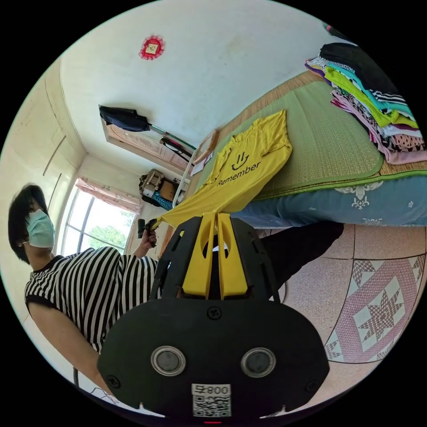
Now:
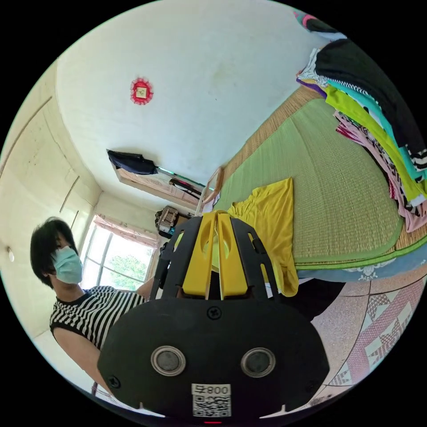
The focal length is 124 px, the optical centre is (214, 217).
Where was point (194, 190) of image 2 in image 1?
[185, 151]
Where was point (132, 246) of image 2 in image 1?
[114, 211]
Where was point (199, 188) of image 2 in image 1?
[190, 150]
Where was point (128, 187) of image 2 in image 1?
[115, 148]
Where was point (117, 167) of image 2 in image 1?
[107, 123]
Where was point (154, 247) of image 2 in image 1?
[136, 213]
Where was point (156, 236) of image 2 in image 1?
[139, 201]
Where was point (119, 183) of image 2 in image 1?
[106, 143]
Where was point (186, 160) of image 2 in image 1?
[181, 119]
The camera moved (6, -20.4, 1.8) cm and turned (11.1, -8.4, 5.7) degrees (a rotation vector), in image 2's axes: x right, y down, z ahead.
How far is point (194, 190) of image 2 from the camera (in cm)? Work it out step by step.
In image 1: (185, 151)
Lens distortion: too large to triangulate
Depth by eye ≈ 209.7 cm
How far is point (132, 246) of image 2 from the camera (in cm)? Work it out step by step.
In image 1: (114, 211)
Lens distortion: too large to triangulate
Depth by eye ≈ 364.4 cm
